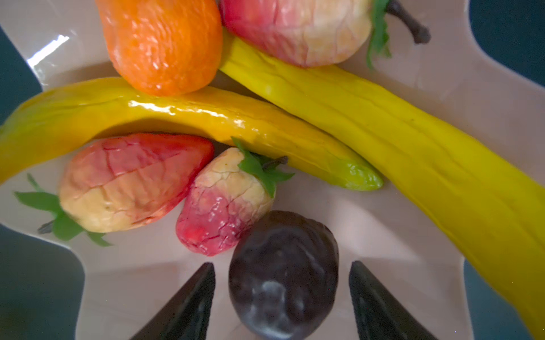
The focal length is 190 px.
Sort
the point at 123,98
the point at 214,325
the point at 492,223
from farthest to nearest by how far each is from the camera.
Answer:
1. the point at 214,325
2. the point at 123,98
3. the point at 492,223

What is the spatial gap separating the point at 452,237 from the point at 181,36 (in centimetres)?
13.7

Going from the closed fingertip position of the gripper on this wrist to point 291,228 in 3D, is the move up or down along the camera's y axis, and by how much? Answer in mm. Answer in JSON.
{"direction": "up", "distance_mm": 22}

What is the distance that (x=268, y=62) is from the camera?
0.094m

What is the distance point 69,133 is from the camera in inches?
3.52

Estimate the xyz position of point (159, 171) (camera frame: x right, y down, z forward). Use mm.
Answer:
(-62, 3, 99)

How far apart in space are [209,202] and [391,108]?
0.098m

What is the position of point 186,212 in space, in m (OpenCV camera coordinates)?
(-0.051, 0.025, 0.106)

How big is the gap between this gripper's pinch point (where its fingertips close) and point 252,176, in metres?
0.048

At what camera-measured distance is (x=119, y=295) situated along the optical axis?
0.380 feet

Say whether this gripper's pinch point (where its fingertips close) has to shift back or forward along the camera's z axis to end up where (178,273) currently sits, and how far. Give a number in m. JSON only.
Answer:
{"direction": "forward", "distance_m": 0.034}

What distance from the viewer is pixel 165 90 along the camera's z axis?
87 millimetres

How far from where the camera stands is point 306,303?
0.081 m

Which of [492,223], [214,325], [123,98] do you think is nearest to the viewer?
[492,223]

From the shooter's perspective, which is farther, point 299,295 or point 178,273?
point 178,273

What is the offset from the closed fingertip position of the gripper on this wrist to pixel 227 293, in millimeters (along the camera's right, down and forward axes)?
(-33, 29, 32)

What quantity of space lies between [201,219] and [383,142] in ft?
0.327

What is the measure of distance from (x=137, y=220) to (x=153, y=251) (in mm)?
43

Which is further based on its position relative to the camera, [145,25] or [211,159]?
[211,159]

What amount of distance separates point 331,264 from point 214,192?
0.219 ft

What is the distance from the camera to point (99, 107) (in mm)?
93

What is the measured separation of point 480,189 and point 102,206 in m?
0.162

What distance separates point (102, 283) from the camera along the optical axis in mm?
115

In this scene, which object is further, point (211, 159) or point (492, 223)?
point (211, 159)

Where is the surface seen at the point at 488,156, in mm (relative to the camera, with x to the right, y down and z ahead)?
(83, -3, 76)

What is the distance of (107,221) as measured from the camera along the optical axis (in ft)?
0.301

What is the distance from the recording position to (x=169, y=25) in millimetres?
74
